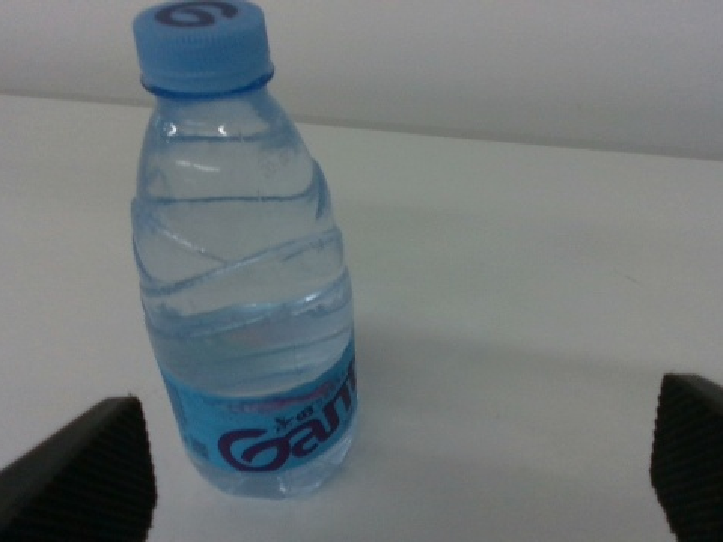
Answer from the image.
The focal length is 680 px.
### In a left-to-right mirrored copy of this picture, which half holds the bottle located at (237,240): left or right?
Right

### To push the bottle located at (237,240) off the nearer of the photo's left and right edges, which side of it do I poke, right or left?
Right

